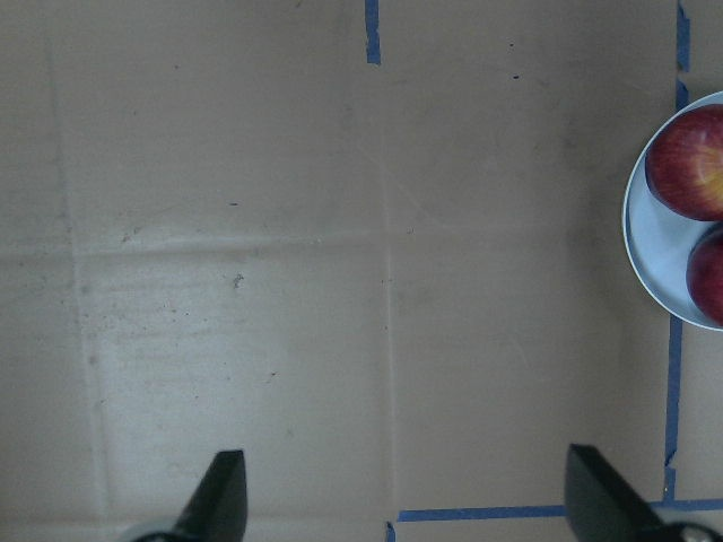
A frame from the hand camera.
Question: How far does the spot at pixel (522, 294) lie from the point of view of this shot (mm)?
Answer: Roughly 419mm from the viewpoint.

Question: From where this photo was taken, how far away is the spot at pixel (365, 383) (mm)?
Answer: Estimated at 431mm.

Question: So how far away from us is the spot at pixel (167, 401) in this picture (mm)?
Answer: Maybe 435mm.

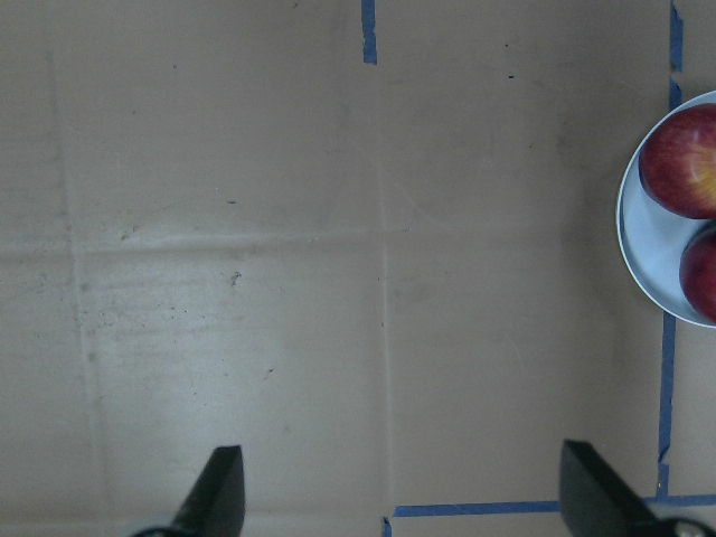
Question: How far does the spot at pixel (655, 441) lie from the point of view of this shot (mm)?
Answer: Roughly 433mm from the viewpoint.

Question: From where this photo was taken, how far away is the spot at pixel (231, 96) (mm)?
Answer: Estimated at 403mm.

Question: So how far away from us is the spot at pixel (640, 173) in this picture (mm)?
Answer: Maybe 382mm.

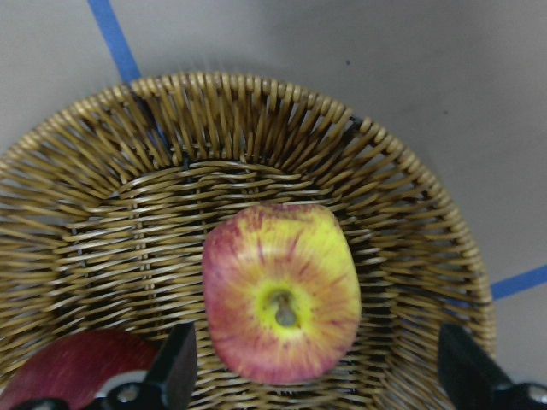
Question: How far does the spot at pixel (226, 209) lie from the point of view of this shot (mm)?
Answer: Roughly 204mm from the viewpoint.

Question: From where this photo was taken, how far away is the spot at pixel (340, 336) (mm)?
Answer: Estimated at 145mm.

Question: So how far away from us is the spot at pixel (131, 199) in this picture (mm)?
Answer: Maybe 200mm.

